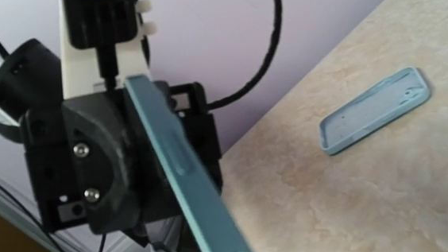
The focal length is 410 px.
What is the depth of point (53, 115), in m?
0.19
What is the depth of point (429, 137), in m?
0.40
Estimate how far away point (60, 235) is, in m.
0.77
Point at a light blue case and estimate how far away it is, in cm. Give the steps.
Location: (403, 91)
Edge pixels: (320, 139), (423, 79)
Size in pixels = √((423 - 320)² + (139 - 79)²) = 119 px
Real size ≈ 15.2 cm
Distance from the camera = focal length × real size / size in pixels = 410 × 15.2 / 119 = 52.4 cm
